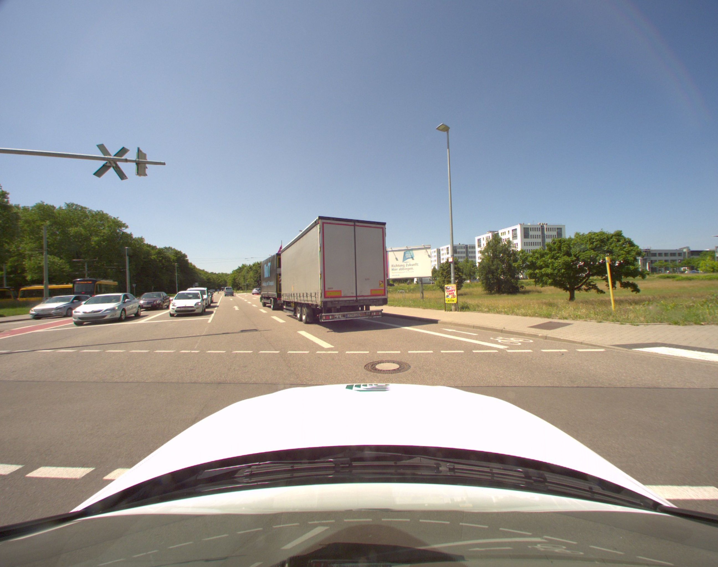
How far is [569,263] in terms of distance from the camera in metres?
22.5

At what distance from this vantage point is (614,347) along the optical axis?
5626mm

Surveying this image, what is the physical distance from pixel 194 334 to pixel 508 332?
10160mm

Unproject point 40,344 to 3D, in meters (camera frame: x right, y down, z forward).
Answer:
(-9.83, 1.89, 8.16)

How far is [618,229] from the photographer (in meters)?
24.7

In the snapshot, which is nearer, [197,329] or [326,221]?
[326,221]

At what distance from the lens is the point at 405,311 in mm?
13890

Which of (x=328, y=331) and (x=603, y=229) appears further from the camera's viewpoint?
(x=603, y=229)

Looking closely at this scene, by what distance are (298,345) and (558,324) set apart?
24.8ft

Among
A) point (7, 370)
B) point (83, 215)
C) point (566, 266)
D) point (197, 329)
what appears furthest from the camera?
point (83, 215)

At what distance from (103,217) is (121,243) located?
8500 mm

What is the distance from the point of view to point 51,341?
8763 mm

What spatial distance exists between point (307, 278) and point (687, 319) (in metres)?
11.2

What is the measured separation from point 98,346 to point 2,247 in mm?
51705

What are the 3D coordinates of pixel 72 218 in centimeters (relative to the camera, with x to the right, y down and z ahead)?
(-6836, -1468, 6306)

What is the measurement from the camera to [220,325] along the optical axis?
11.7 metres

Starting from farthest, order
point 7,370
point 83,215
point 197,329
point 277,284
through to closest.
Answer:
point 83,215, point 277,284, point 197,329, point 7,370

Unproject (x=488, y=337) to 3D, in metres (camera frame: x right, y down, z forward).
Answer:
(3.35, 1.47, 7.23)

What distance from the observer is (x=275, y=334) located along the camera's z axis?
8721 mm

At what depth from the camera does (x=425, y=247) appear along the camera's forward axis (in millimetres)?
33958

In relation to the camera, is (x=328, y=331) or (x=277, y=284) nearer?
(x=328, y=331)

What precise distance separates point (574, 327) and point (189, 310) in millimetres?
17578

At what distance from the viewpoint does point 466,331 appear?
8.21 meters
